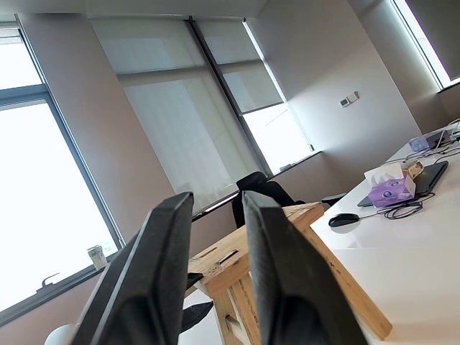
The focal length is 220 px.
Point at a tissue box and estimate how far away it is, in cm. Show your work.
Position in the image: (395, 190)
Endpoints: (388, 179), (395, 203)
Size in the image = √((395 − 388)² + (203 − 179)²) = 25 px
Real size ≈ 7.9 cm
Depth = focal length × real size / size in the image = 220 × 7.9 / 25 = 69.5 cm
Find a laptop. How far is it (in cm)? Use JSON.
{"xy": [427, 180], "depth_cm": 75.6}
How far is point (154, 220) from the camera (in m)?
0.07
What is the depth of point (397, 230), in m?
0.59
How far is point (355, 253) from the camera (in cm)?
58.7
